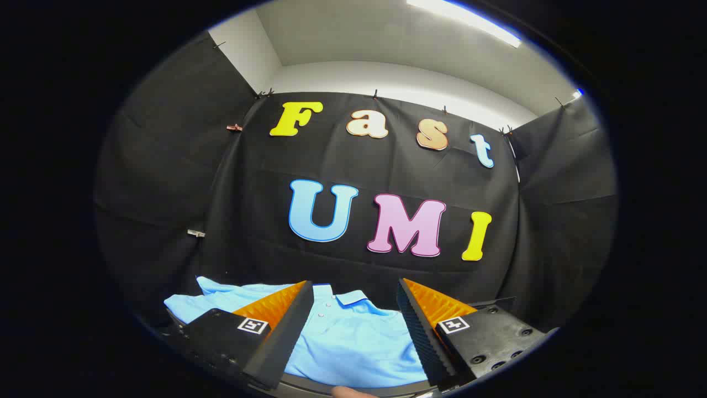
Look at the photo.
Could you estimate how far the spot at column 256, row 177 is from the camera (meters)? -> 0.898 m or so.
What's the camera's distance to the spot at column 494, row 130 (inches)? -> It's about 42.1 in away.
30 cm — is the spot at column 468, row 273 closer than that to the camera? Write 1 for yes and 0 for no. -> 0
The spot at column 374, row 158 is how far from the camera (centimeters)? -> About 94.0 cm.
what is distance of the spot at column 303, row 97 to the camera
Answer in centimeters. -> Close to 107.8 cm.
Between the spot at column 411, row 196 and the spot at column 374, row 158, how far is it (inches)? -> Around 12.0 in.
